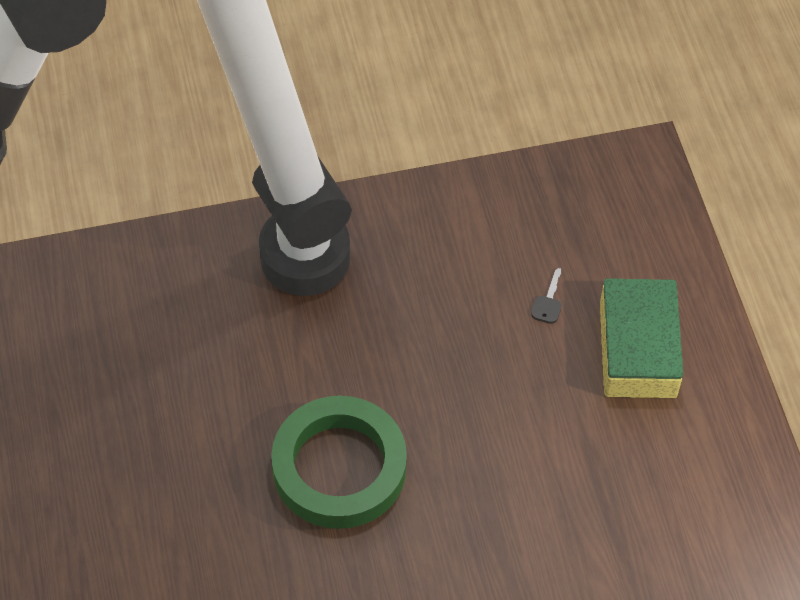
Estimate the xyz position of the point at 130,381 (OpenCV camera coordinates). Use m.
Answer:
(-0.232, 0.070, 1.642)

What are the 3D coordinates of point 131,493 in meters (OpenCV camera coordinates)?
(-0.223, 0.161, 1.586)

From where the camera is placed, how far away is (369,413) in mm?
1600

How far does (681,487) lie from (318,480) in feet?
0.993

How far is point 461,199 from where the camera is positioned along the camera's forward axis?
5.728 feet

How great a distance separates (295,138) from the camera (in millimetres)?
1512

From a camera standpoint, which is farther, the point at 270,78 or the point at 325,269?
the point at 325,269

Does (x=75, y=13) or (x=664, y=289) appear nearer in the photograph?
(x=75, y=13)

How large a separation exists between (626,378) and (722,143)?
3.596 feet

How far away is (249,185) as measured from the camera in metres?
2.593

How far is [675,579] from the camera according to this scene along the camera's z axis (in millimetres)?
1550

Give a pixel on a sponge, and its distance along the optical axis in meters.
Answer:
[641,338], 1.623 meters

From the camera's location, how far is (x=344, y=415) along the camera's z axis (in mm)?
1601

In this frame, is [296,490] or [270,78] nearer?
[270,78]

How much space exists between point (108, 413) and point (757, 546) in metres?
0.554

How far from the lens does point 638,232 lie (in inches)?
68.06

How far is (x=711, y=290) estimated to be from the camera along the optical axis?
1697mm

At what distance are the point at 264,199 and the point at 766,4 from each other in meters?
1.366
